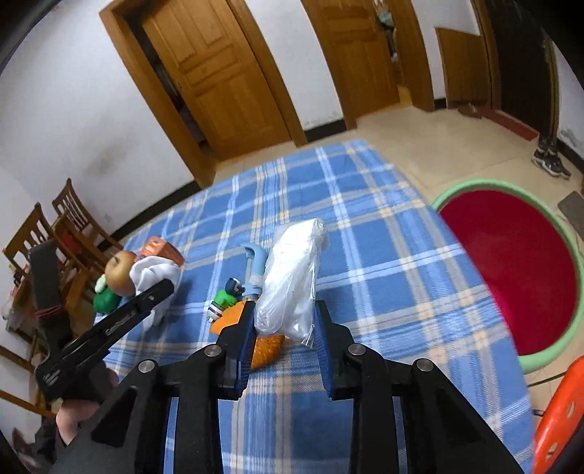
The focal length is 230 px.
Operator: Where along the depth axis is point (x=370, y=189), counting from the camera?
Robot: It's 24.9 centimeters away.
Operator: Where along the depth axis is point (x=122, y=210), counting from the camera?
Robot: It's 180.3 centimeters away.
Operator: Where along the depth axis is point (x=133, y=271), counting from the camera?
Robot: It's 19.5 centimeters away.
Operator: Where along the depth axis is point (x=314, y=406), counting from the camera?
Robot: It's 12.9 centimeters away.
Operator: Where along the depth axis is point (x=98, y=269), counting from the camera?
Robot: It's 132.0 centimeters away.
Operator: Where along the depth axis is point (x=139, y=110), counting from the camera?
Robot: It's 120.7 centimeters away.
